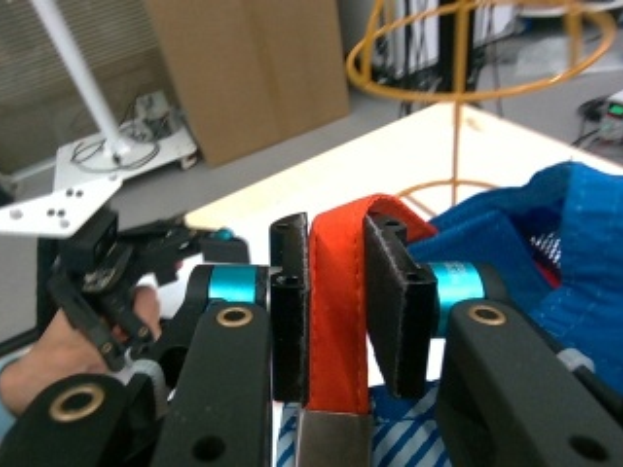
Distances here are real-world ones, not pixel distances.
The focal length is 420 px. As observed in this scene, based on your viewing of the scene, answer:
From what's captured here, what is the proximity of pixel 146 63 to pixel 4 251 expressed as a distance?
1128 mm

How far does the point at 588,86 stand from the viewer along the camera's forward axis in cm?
186.0

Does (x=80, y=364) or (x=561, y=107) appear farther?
(x=561, y=107)

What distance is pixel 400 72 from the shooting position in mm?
2024

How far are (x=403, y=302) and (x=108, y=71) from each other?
7.751ft

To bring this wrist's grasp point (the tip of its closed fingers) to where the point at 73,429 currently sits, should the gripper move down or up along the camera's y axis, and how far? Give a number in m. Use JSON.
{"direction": "down", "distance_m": 0.017}

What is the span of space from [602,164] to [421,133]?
0.21 meters

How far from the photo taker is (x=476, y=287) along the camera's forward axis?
0.08 meters

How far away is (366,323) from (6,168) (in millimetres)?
2720

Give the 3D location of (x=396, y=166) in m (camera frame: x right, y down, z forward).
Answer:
(0.100, -0.080, 0.510)

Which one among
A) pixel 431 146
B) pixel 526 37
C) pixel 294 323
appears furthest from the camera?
pixel 526 37

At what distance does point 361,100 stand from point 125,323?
2.01 m

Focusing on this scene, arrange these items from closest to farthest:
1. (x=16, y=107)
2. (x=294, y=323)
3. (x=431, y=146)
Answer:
(x=294, y=323), (x=431, y=146), (x=16, y=107)

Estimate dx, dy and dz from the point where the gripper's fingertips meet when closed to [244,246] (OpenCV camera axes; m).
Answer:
(-0.055, 0.003, 0.210)

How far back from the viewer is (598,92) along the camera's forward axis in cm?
180.8

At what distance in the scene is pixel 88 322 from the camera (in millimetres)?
260

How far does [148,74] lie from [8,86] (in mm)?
683

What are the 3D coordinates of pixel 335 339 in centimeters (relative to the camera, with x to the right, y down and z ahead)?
(0.6, 2.6, 10.3)

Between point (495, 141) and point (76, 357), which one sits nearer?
point (76, 357)

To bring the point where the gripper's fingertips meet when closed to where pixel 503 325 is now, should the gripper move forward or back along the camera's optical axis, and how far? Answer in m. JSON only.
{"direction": "back", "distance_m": 0.045}

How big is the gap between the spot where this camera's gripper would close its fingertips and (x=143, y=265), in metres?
0.24

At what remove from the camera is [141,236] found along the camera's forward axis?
12.69 inches

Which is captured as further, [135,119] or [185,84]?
[135,119]

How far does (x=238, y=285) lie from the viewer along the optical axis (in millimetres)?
83

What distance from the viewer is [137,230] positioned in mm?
325

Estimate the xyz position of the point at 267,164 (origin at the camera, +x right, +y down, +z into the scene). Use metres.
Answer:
(-0.190, -0.298, 1.819)

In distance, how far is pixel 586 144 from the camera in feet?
5.05
